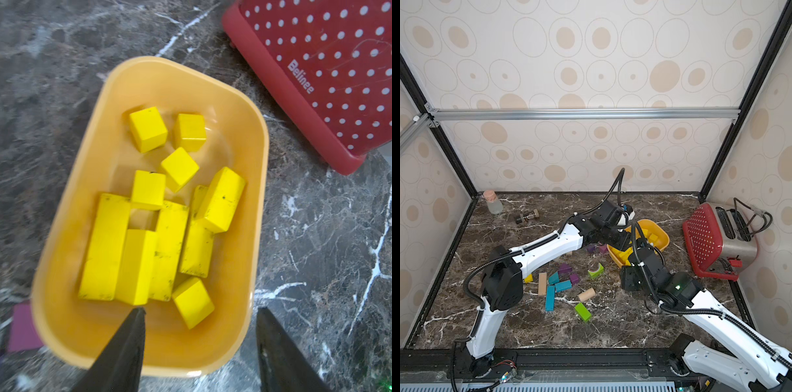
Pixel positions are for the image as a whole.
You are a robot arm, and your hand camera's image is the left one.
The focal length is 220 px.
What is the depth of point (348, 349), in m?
0.278
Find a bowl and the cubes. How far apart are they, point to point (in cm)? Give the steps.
Bowl: pixel (263, 142), depth: about 22.7 cm
Cubes: pixel (147, 129), depth: about 22.8 cm
Gap in the image plane: about 12.0 cm
Depth gap = 22.8 - 22.7 = 0.1 cm
Distance = sqrt(gap in the image plane^2 + depth gap^2) = sqrt(12.0^2 + 0.1^2) = 12.0 cm
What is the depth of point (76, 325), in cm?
17.2
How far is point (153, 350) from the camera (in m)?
0.175
